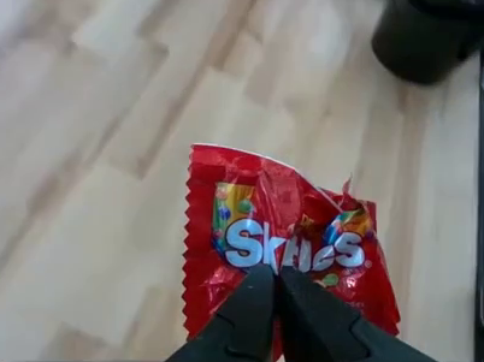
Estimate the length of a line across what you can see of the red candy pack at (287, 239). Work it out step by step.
True size ≈ 5.2 cm
Endpoints: (186, 241), (376, 238)
Size in pixels = √((376 - 186)² + (241 - 238)²) = 190 px
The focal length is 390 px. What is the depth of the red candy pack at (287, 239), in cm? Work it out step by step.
Distance = focal length × true size / size in pixels = 390 × 5.2 / 190 = 10.7 cm
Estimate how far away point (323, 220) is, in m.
0.11
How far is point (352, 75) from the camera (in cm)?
45.7
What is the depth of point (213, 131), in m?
0.37
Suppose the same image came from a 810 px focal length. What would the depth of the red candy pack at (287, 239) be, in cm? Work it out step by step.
Distance = focal length × true size / size in pixels = 810 × 5.2 / 190 = 22.2 cm
